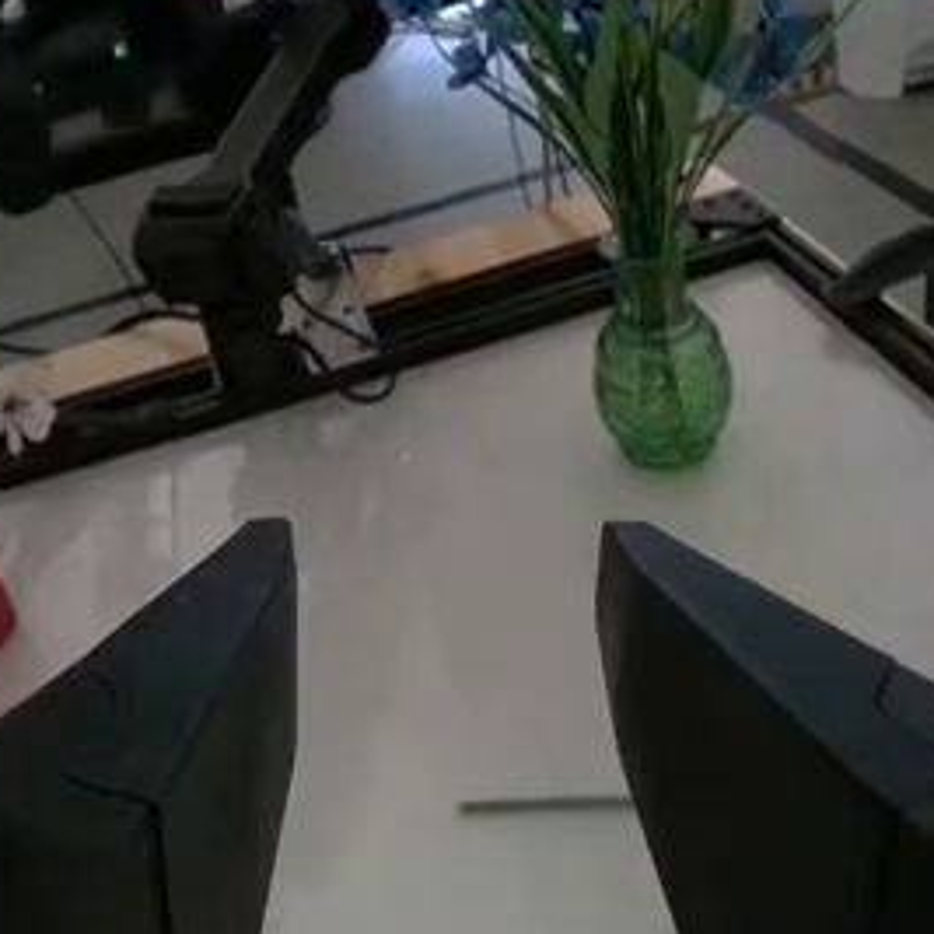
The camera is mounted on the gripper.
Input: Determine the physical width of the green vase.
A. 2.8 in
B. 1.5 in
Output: A. 2.8 in
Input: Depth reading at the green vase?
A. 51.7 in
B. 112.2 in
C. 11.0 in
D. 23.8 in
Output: D. 23.8 in
